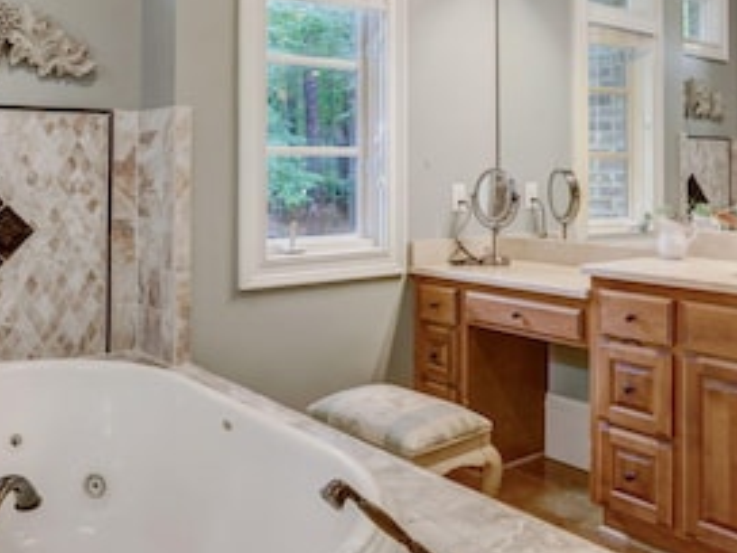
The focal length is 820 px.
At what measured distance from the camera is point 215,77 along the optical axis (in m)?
2.85

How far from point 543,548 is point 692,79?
2.13m

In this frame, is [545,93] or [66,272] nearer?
[66,272]

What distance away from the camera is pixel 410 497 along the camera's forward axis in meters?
1.82

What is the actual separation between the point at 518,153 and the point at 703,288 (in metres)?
1.34

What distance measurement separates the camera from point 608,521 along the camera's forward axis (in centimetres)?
295

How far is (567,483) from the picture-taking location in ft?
11.3

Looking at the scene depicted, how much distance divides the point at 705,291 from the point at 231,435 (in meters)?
1.45

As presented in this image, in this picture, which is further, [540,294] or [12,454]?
[540,294]

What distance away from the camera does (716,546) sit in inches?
103

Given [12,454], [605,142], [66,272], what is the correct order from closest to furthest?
[12,454] → [66,272] → [605,142]

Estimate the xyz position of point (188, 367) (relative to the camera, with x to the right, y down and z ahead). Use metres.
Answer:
(-0.63, 0.31, 2.82)

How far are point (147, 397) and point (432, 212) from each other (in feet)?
5.10

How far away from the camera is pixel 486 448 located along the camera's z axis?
272 centimetres

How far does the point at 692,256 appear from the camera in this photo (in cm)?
313

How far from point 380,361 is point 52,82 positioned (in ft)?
5.59

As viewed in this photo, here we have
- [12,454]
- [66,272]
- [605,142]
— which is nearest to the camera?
[12,454]

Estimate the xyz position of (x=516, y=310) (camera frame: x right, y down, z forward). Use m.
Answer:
(0.54, 0.12, 3.14)

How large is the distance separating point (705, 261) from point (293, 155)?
1.56 metres

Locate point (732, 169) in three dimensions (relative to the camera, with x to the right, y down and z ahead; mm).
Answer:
(1285, -391, 3008)

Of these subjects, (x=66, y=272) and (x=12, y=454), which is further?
(x=66, y=272)

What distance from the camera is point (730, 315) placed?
2.49 m

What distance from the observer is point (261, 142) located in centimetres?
298
